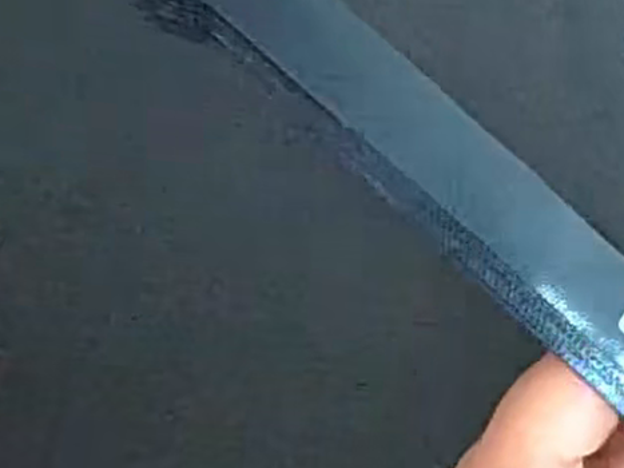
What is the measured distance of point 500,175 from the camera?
210mm

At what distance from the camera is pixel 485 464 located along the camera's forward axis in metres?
0.23

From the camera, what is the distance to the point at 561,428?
22.7 cm

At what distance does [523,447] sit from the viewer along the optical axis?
228 millimetres

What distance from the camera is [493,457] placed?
0.23m

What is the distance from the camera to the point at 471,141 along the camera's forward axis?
0.21 m

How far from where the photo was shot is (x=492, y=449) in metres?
0.23
